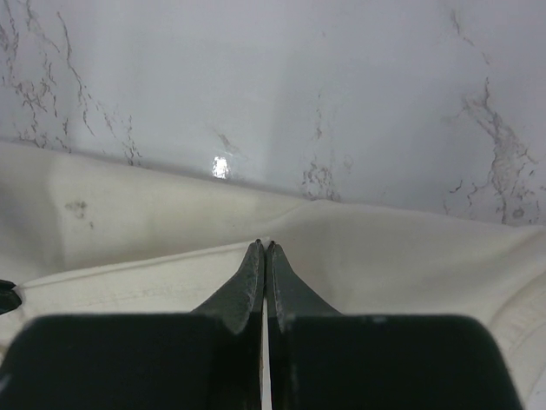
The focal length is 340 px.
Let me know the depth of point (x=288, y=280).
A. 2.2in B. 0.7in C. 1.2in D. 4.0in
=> D. 4.0in
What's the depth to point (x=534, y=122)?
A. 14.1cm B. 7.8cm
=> A. 14.1cm
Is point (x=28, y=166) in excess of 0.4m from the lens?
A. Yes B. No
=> B. No
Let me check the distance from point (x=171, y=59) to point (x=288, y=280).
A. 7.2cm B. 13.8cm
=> B. 13.8cm
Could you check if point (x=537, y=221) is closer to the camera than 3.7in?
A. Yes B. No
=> B. No
